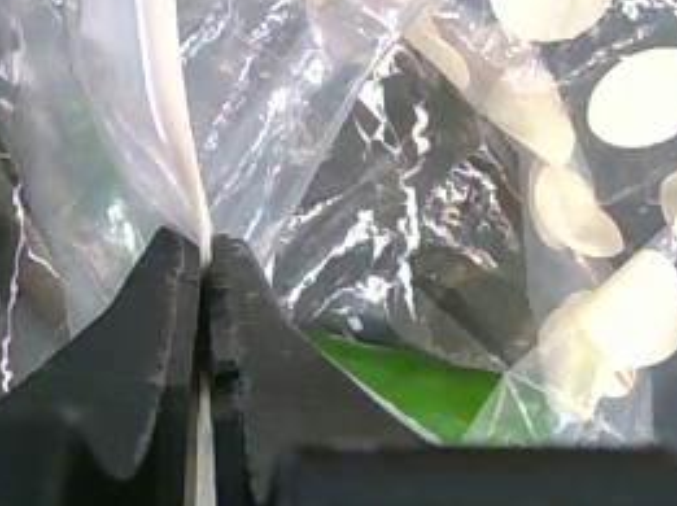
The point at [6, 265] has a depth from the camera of 24.2cm.
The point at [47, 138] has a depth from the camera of 24.0cm.
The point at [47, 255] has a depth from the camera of 24.6cm.
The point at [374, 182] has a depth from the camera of 28.0cm.
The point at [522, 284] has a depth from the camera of 30.2cm.
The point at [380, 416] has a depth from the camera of 9.0cm.
